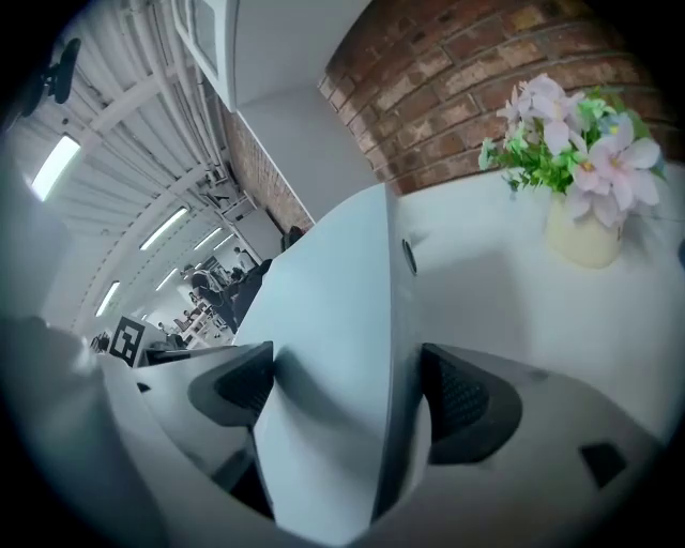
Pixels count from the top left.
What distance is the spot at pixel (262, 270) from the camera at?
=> Depth: 1577 millimetres.
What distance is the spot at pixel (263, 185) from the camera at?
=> Depth: 1725 millimetres.
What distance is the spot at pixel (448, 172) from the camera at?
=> Depth: 339 millimetres.
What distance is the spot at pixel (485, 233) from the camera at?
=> Depth: 235 millimetres.
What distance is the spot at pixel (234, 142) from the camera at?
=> Depth: 1467 millimetres.
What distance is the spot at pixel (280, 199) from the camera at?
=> Depth: 1587 millimetres.
